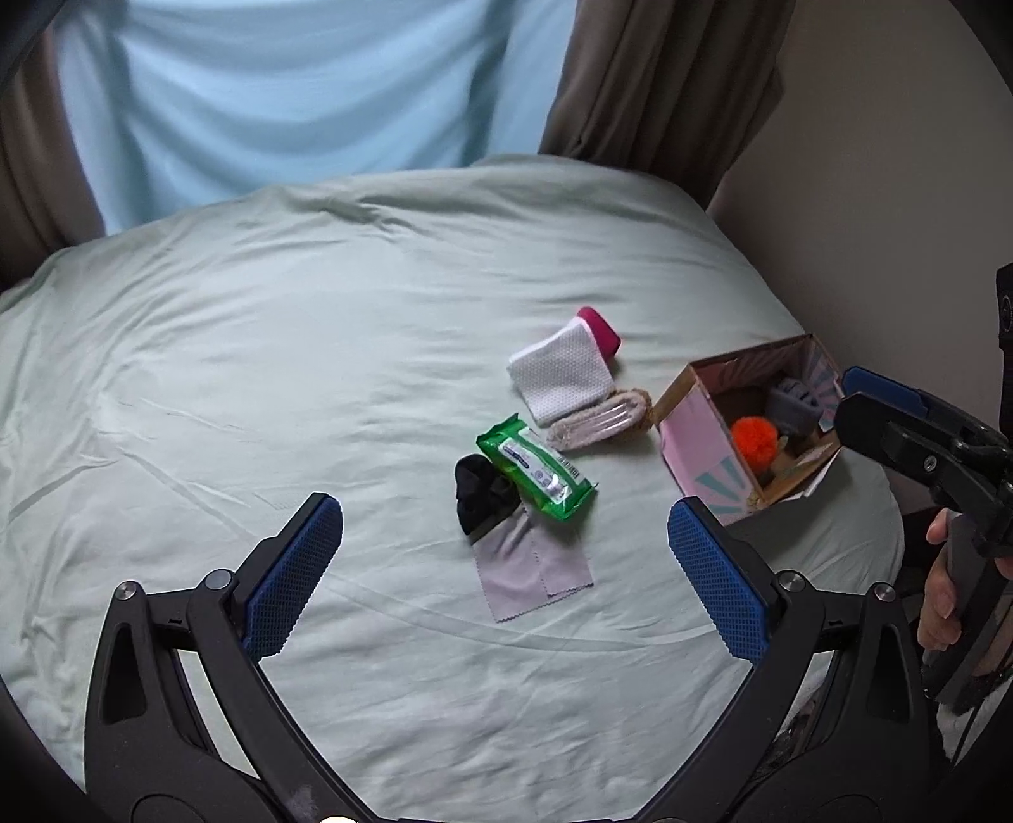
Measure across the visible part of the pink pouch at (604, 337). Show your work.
Actual size ≈ 6.8 cm
Opposite edges: (585, 306), (615, 355)
Apparent size = √((615 − 585)² + (355 − 306)²) = 57 px
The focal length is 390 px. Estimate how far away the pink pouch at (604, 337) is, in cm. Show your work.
Depth = focal length × actual size / apparent size = 390 × 6.8 / 57 = 46.5 cm
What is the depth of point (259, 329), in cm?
38.8
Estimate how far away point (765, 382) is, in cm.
49.6
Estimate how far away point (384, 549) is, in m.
0.302
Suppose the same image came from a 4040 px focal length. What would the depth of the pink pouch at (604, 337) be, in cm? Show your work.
Depth = focal length × actual size / apparent size = 4040 × 6.8 / 57 = 482.0 cm
